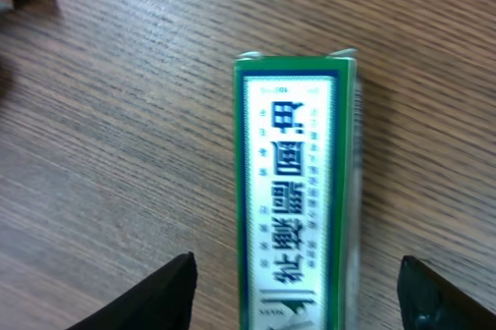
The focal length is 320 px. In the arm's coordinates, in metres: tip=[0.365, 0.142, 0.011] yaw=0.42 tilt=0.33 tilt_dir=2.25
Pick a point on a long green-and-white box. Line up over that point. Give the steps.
Long green-and-white box: at (299, 193)
Spot straight below the gripper: (295, 270)
Offset right in the image ≈ 0.001 m
Offset up in the image ≈ 0.025 m
Image right, in the arm's axes = (cos(yaw), sin(yaw)) = (cos(0.42), sin(0.42)) = (0.913, 0.408)
Image up, in the arm's axes = (-sin(yaw), cos(yaw)) = (-0.408, 0.913)
Move = offset right · image right + offset up · image up = 0.001 · (0.913, 0.408) + 0.025 · (-0.408, 0.913) = (-0.009, 0.023) m
Target = tip + move = (0.365, 0.142) + (-0.009, 0.023) = (0.356, 0.165) m
Length of the move = √((-0.009)² + 0.023²) = 0.025 m
Lined up to begin with (within 0.02 m)? 0.025 ≥ 0.02, so no
